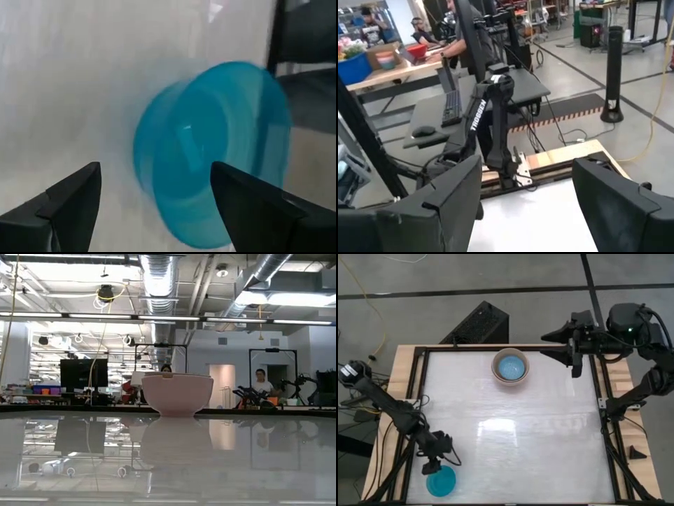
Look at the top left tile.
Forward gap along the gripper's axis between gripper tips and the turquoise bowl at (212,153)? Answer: Estimated 8.9 cm.
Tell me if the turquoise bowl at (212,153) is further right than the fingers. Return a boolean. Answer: True
